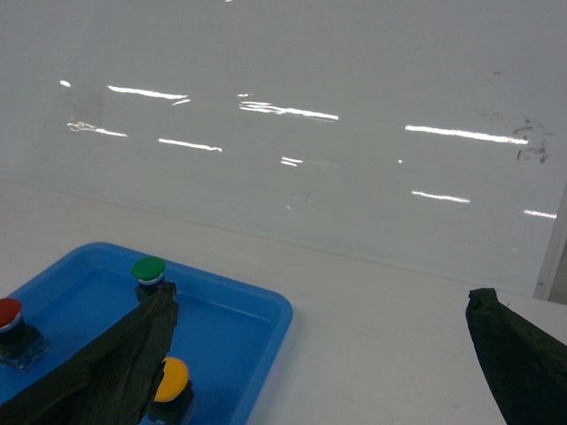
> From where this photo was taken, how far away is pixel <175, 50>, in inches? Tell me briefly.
Maybe 22.7 in.
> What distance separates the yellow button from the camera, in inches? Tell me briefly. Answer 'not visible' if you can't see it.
The depth is 11.3 in.
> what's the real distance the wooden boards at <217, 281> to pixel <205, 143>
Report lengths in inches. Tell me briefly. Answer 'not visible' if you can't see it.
not visible
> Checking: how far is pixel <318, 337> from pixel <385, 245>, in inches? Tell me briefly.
Roughly 8.0 in.
